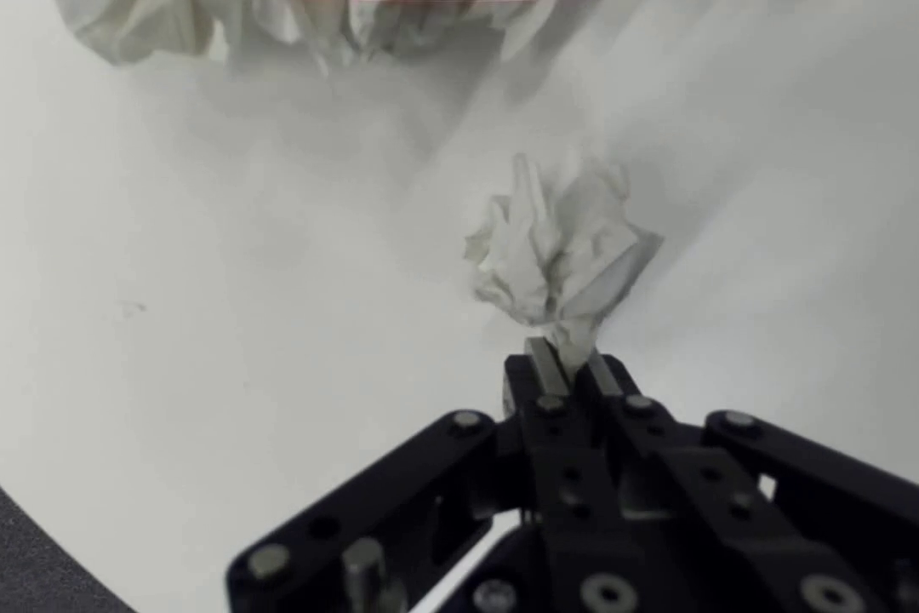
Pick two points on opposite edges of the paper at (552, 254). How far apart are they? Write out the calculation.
True size: about 4.7 cm
Opposite edges: (512, 317), (610, 167)
Apparent size = sqrt((610 - 512)^2 + (317 - 167)^2) = 179 px
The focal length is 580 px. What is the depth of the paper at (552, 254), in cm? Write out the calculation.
Distance from the camera = focal length * true size / apparent size = 580 * 4.7 / 179 = 15.2 cm
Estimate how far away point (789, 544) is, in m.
0.078
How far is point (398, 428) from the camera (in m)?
0.210
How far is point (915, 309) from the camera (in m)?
0.190
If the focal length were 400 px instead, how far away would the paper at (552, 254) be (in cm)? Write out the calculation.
Distance from the camera = focal length * true size / apparent size = 400 * 4.7 / 179 = 10.5 cm
